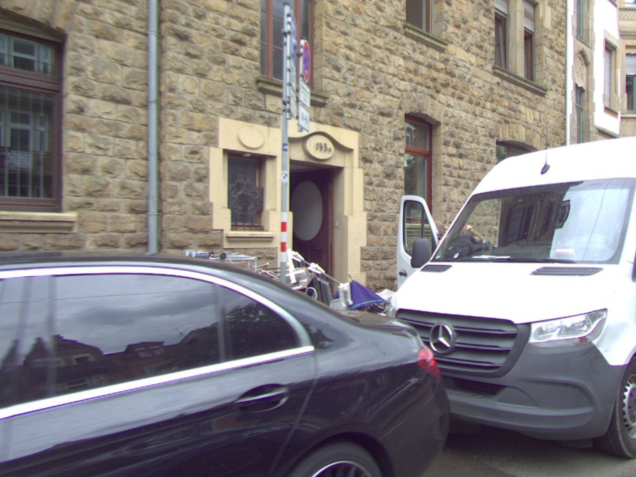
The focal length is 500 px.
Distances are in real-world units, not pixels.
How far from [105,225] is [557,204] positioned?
4.99 m

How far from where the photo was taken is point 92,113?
18.6 feet

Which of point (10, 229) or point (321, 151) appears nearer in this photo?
point (10, 229)

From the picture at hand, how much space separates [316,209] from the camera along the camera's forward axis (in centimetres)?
869

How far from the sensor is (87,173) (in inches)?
222

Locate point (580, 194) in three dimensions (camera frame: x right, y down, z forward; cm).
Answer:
(273, -44, 503)

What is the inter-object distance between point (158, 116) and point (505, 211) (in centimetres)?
426

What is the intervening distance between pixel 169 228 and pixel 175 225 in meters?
0.09

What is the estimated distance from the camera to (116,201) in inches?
229

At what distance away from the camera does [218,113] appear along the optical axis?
643cm

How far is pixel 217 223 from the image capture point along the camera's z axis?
6.43 metres

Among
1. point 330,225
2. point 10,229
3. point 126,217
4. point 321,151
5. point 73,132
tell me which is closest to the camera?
point 10,229

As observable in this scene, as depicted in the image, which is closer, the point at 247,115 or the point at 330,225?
the point at 247,115

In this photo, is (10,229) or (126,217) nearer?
(10,229)

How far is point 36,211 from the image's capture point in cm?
532

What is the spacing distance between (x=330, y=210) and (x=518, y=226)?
3.39 metres

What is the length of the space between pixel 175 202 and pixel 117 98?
4.26 feet

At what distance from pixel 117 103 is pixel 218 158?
1.29 metres

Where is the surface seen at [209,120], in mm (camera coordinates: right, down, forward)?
(-1345, -1432, 6331)

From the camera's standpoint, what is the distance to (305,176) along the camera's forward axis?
8571 mm

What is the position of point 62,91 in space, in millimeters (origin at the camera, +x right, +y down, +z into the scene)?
(-2795, -1554, 5635)

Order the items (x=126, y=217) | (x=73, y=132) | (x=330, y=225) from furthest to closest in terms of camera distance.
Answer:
(x=330, y=225) > (x=126, y=217) > (x=73, y=132)

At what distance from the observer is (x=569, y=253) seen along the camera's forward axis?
3.76m
